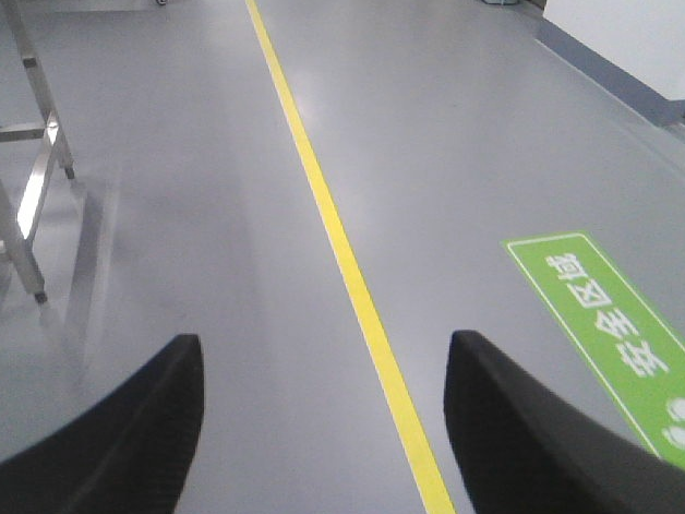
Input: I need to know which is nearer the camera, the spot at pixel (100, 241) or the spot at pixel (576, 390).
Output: The spot at pixel (576, 390)
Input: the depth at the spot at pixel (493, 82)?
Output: Approx. 8.2 feet
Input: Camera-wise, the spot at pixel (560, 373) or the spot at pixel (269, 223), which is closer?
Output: The spot at pixel (560, 373)
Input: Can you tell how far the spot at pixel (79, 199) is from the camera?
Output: Approx. 5.7 feet
